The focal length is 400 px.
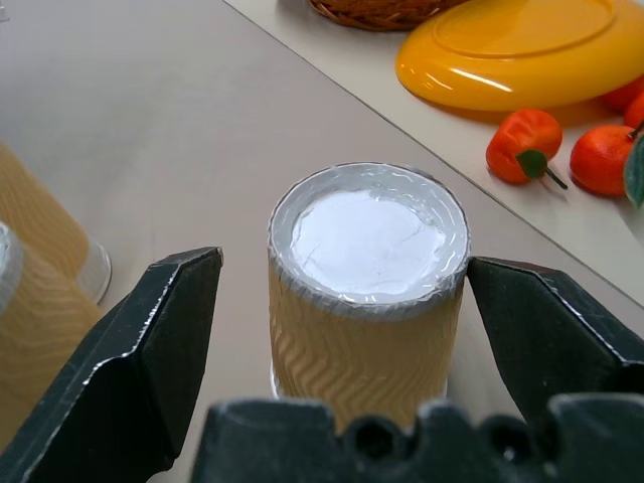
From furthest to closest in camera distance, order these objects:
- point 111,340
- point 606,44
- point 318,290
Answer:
point 606,44 → point 318,290 → point 111,340

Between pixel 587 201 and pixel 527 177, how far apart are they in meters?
0.041

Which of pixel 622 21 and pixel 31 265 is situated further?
pixel 622 21

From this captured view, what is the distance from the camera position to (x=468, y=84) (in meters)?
0.278

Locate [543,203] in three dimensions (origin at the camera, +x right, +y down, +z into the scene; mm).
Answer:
(131, -21, 228)

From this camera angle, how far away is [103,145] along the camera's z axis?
284 millimetres

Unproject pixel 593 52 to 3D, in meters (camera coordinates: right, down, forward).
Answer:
(0.187, -0.127, 0.266)

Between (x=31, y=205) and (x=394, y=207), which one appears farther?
(x=31, y=205)

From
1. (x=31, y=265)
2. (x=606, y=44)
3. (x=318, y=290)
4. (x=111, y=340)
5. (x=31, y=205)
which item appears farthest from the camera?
(x=606, y=44)

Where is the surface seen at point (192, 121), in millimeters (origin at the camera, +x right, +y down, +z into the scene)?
(-95, -91, 304)

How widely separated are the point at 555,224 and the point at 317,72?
9.43 inches

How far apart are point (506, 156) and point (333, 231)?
0.556 ft

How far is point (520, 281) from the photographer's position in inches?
3.18

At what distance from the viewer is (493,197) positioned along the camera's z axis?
0.768ft

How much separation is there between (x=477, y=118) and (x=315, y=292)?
0.256 meters

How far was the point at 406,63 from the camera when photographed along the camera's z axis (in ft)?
1.076

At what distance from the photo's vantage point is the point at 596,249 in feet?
0.671

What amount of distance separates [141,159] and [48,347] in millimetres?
177

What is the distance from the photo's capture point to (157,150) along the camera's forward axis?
0.916 ft

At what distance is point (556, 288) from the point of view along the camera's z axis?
72 mm

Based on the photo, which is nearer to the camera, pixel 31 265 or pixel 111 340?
pixel 111 340

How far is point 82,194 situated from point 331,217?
0.208 metres

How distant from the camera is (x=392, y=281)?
0.301 ft
